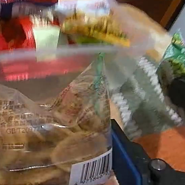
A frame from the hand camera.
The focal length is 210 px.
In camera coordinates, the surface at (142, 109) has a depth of 23.8 centimetres.
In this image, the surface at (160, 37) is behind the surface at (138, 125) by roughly 18.1 centimetres.
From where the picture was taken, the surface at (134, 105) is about 23.9 centimetres away.
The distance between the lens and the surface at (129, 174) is 8.7 centimetres.
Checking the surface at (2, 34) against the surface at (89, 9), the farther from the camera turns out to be the surface at (89, 9).
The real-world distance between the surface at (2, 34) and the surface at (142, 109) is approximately 17.1 centimetres.
